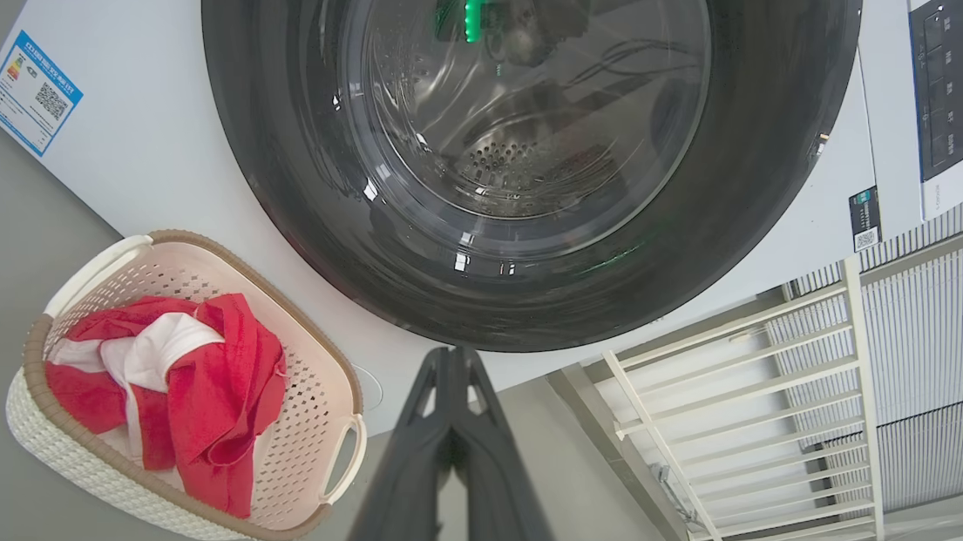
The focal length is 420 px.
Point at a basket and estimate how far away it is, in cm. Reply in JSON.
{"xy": [86, 458], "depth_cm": 31.4}
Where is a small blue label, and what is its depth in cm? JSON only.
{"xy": [32, 99], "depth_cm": 37.6}
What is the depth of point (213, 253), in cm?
43.0
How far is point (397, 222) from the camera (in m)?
0.449
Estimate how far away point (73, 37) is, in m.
0.340
